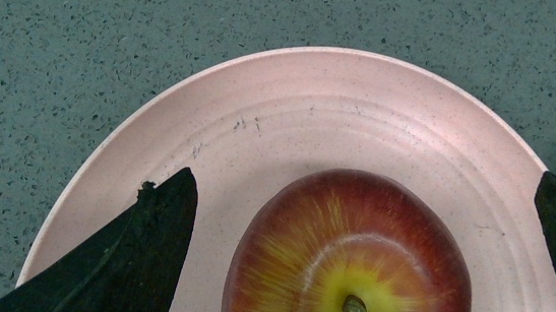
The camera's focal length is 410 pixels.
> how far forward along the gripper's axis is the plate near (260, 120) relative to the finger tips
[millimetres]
About 82 millimetres
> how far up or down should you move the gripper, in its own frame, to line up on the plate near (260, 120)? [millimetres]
Down by 31 millimetres
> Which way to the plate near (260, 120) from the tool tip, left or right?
Left
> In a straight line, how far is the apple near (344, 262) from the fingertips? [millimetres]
About 23 millimetres
